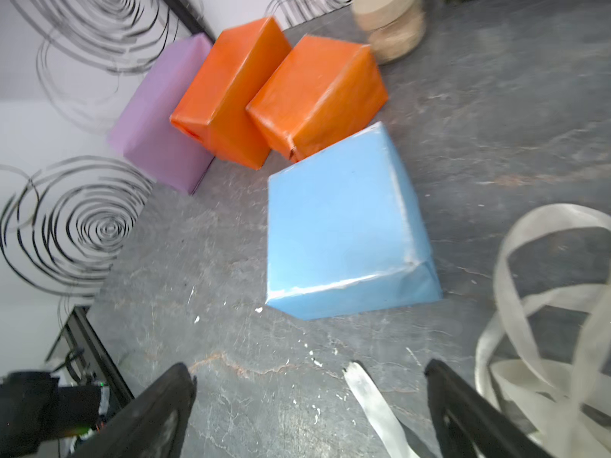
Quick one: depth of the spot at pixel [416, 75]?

About 32.4 cm.

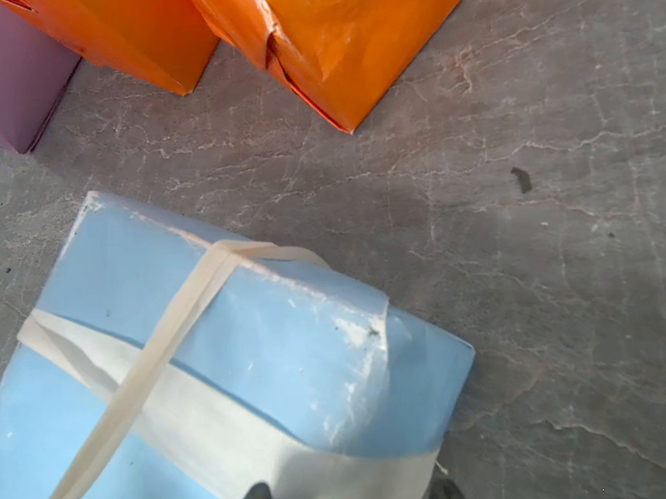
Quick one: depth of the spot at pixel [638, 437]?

About 12.7 cm.

